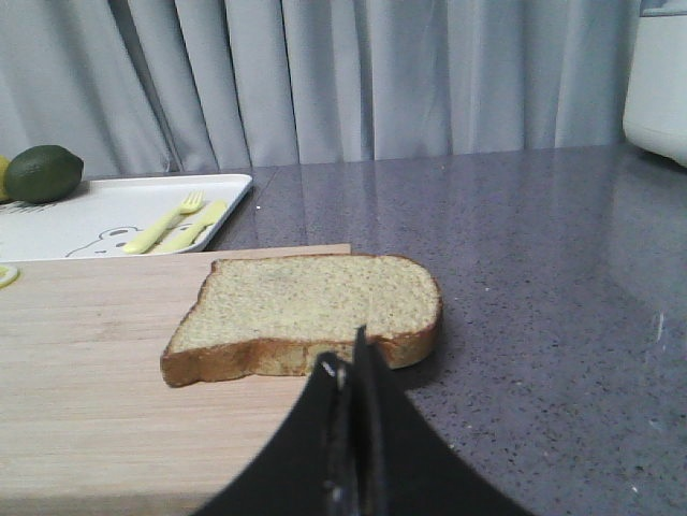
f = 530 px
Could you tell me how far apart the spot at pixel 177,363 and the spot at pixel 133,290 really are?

around 130 mm

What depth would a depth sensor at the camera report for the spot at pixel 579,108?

around 722 mm

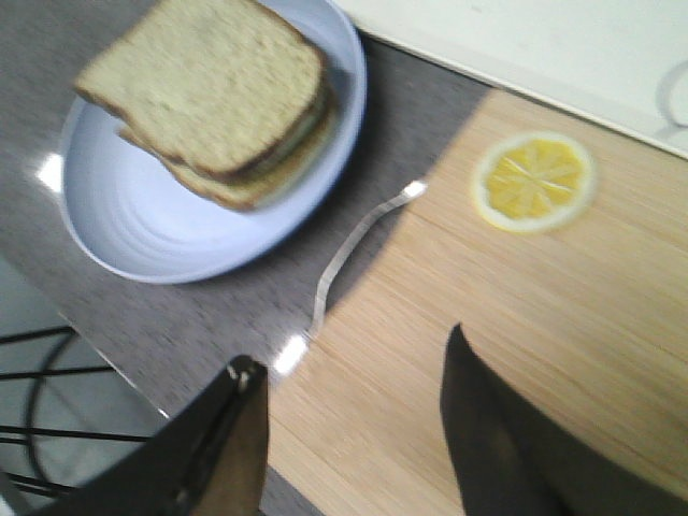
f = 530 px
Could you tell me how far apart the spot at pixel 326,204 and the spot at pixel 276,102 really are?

around 68 mm

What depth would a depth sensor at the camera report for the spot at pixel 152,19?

around 342 mm

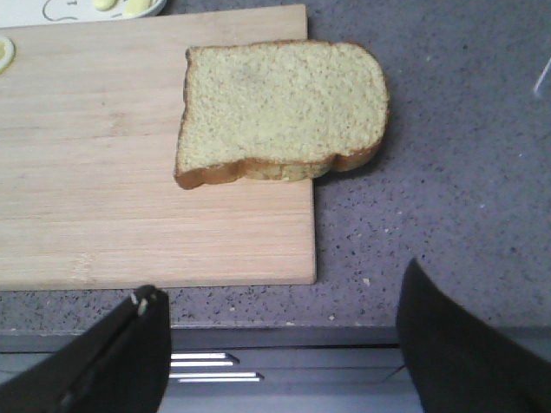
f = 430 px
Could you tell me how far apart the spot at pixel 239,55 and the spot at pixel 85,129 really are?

around 128 mm

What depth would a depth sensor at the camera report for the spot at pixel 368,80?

around 294 mm

